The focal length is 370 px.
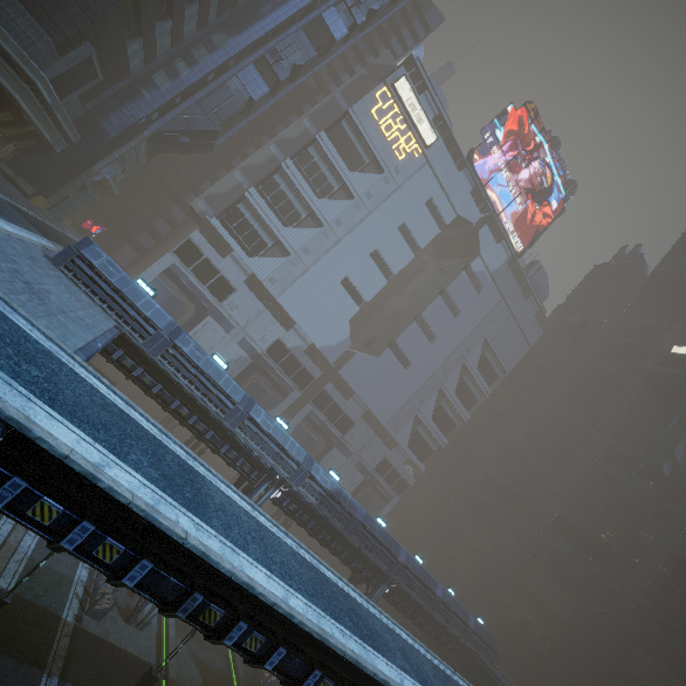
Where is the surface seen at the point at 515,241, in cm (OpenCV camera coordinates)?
(2912, -1705, 6430)

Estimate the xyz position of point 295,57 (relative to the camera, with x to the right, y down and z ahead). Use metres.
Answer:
(-5.12, -30.54, 40.80)

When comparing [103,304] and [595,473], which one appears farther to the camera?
[595,473]

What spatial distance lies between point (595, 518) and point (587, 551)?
4426 mm

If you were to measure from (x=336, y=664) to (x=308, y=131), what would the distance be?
181ft

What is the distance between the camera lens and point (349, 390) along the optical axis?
185 feet

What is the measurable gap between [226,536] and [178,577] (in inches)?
46.2

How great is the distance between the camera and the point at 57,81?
25613 millimetres

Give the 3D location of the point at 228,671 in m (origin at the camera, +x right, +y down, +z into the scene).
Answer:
(-8.44, 24.24, 26.94)

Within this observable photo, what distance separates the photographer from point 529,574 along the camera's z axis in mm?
48470

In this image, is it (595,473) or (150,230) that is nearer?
(595,473)

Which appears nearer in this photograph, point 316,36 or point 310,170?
point 316,36

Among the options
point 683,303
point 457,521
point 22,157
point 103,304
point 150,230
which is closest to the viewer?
point 103,304

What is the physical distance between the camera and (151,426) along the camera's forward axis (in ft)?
33.4

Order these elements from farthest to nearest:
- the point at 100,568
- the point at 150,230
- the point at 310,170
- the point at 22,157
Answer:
1. the point at 150,230
2. the point at 310,170
3. the point at 22,157
4. the point at 100,568

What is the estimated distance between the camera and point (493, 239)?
62.3m

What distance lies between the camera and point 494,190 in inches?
2400

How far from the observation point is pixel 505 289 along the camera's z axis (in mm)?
64775

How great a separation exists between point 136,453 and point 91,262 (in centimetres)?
1431

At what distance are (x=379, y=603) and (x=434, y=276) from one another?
48.7 m

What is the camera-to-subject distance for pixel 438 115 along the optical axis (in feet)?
182

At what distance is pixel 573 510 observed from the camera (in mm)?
49173

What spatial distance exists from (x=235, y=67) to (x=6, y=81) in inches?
884
